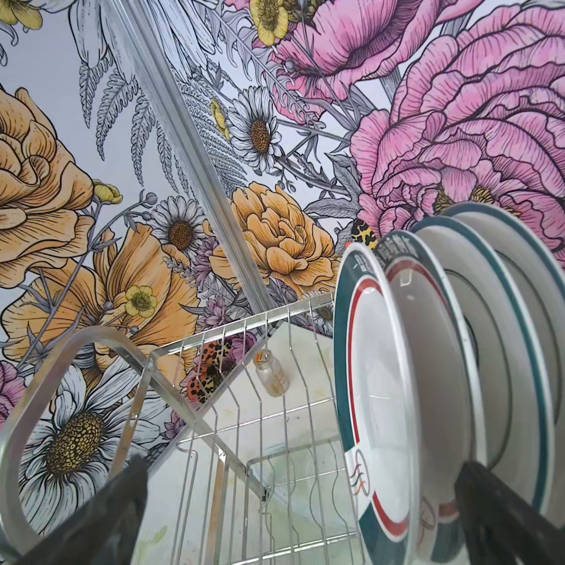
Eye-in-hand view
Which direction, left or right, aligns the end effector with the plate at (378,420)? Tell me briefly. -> That's right.
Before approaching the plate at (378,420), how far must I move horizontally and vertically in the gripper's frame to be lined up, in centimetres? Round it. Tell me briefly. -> Move 5 cm right and 7 cm down.
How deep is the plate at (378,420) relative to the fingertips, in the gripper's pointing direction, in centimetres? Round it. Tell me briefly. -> Estimated 8 cm.
